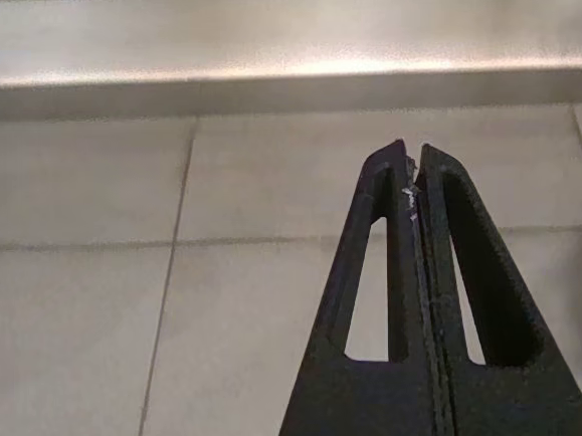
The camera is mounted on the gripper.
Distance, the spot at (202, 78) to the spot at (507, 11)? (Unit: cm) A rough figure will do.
It's about 45 cm.
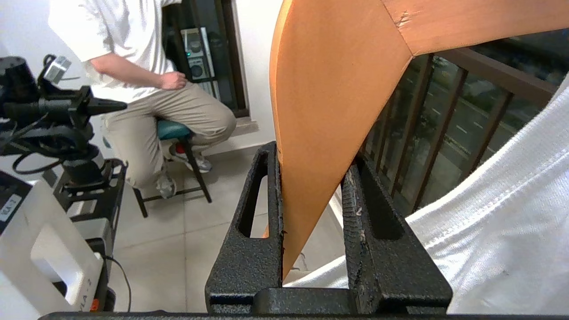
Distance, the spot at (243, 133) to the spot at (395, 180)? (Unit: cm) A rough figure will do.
It's about 120 cm.
